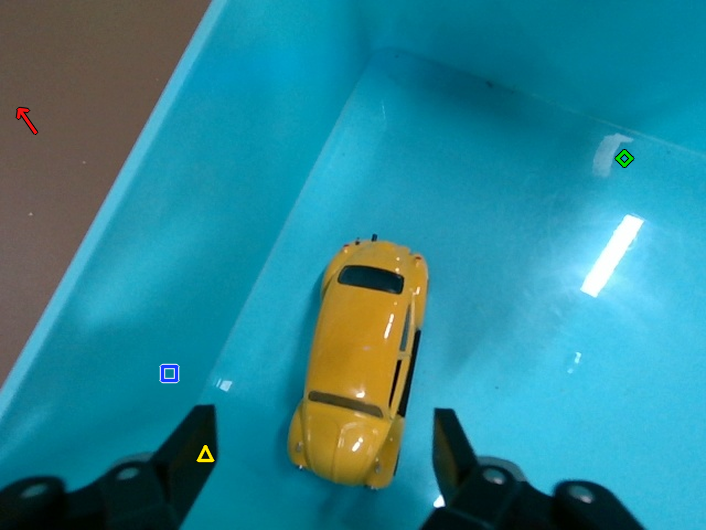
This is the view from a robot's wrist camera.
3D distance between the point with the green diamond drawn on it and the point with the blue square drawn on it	22.3 cm
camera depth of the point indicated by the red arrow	25.2 cm
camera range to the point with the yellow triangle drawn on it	14.2 cm
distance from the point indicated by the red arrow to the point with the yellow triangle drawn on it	24.2 cm
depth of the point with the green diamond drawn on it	19.4 cm
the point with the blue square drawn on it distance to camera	17.7 cm
